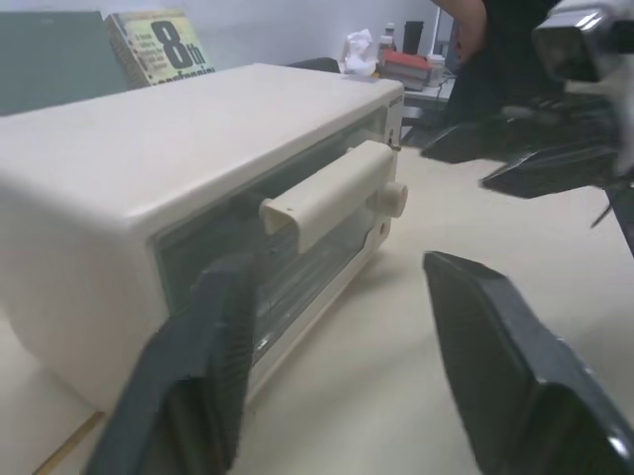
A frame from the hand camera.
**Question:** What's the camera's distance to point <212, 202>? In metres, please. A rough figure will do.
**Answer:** 0.16 m.

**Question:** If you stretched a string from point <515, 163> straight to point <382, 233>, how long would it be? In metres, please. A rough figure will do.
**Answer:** 0.17 m.

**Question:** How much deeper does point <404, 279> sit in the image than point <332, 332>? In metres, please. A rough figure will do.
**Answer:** 0.06 m.

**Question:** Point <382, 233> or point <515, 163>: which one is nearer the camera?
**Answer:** Point <515, 163>.

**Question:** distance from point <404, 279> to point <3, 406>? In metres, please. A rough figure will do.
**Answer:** 0.32 m.

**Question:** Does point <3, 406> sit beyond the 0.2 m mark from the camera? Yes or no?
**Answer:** Yes.

